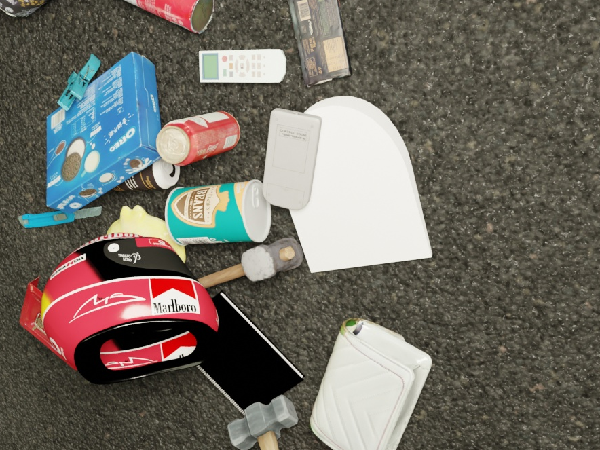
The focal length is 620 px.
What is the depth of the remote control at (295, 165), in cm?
93.0
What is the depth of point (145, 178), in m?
1.053
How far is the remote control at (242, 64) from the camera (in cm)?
98.0
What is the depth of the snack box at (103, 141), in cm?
106.2
